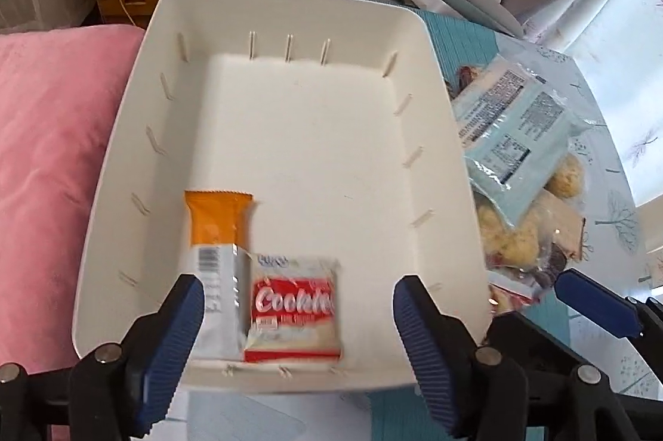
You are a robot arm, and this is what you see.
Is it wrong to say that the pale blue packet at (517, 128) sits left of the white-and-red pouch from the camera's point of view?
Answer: Yes.
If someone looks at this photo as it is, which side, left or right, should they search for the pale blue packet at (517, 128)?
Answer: Right.
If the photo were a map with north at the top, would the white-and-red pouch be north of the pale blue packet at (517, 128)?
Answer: No.
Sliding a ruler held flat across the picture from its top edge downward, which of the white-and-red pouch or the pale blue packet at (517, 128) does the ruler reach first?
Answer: The pale blue packet.
